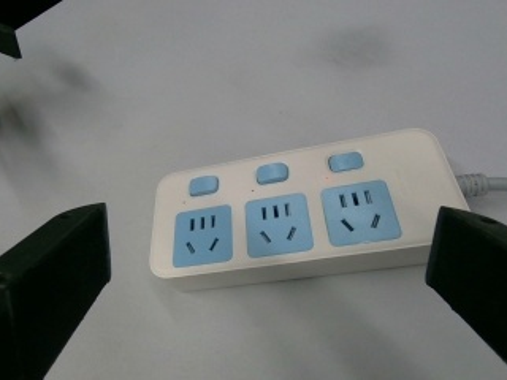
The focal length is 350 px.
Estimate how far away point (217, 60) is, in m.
0.321
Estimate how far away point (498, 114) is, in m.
0.213
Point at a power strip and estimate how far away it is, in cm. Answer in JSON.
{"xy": [322, 209], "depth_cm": 18.2}
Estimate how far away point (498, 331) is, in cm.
7.4
